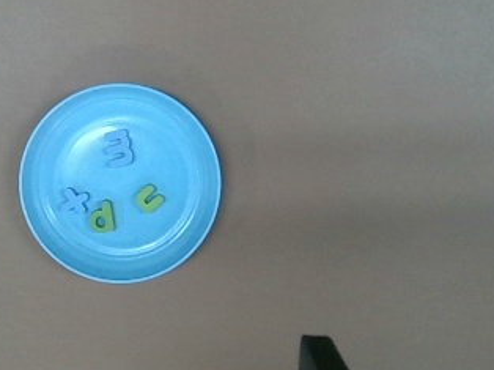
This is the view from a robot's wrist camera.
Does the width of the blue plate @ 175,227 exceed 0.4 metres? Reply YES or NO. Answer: NO
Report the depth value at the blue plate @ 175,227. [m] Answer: 0.624
